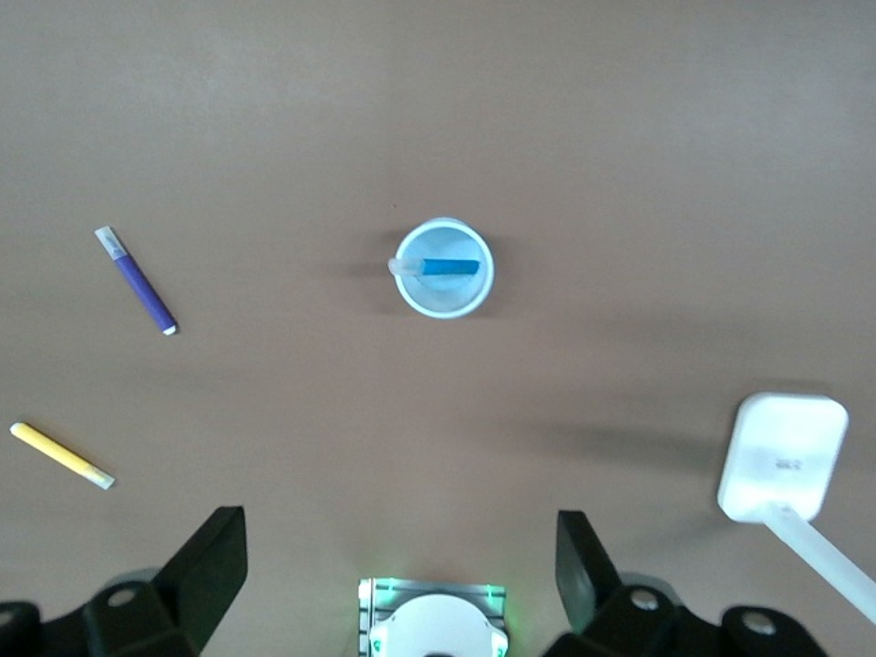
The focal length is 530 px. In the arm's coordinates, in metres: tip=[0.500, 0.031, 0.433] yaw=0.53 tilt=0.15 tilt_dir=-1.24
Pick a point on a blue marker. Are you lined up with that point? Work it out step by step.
Blue marker: pixel (449, 266)
Going straight down, the gripper lands at: (438, 285)
Error right in the image ≈ 0.012 m
Error up in the image ≈ 0.024 m
Image right, in the arm's axes = (cos(yaw), sin(yaw)) = (cos(0.53), sin(0.53)) = (0.863, 0.506)
Image up, in the arm's axes = (-sin(yaw), cos(yaw)) = (-0.506, 0.863)
Move = error right * image right + error up * image up = 0.012 * (0.863, 0.506) + 0.024 * (-0.506, 0.863) = (-0.002, 0.027) m
New position = tip + move = (0.500, 0.031) + (-0.002, 0.027) = (0.498, 0.058) m
Distance to move = sqrt((-0.002)^2 + 0.027^2) = 0.027 m
Lined up (within 0.02 m)? 0.027 >= 0.02, so no
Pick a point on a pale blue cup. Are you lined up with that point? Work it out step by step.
Pale blue cup: pixel (446, 304)
Going straight down, the gripper lands at: (438, 285)
Error right in the image ≈ 0.010 m
Error up in the image ≈ -0.011 m
Image right, in the arm's axes = (cos(yaw), sin(yaw)) = (cos(0.53), sin(0.53)) = (0.863, 0.506)
Image up, in the arm's axes = (-sin(yaw), cos(yaw)) = (-0.506, 0.863)
Move = error right * image right + error up * image up = 0.010 * (0.863, 0.506) + (-0.011) * (-0.506, 0.863) = (0.014, -0.004) m
New position = tip + move = (0.500, 0.031) + (0.014, -0.004) = (0.514, 0.027) m
Distance to move = sqrt(0.014^2 + (-0.004)^2) = 0.015 m
Lined up (within 0.02 m)? 0.015 < 0.02, so yes
